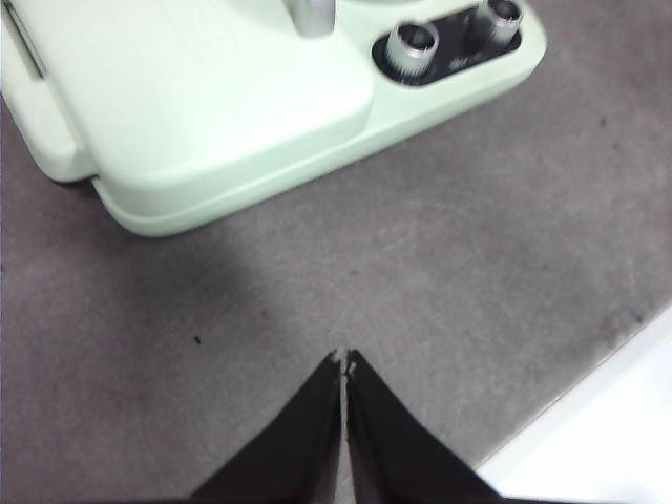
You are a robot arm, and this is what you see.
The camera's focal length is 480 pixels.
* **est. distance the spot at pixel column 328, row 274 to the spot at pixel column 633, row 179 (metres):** 0.291
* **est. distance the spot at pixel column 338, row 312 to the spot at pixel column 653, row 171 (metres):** 0.322
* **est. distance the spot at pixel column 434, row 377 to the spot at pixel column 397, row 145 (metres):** 0.181
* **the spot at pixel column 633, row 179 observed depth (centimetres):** 41.9
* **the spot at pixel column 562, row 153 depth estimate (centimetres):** 41.3
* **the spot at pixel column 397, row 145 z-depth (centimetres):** 38.1
